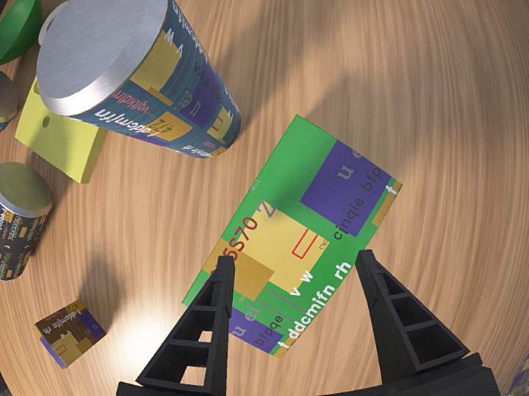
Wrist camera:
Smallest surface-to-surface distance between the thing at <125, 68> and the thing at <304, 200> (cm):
3.1
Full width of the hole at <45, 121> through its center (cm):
1.3
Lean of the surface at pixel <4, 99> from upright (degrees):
0
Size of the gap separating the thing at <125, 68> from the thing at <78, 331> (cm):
19.2
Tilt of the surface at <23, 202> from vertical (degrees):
0
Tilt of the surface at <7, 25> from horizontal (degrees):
60
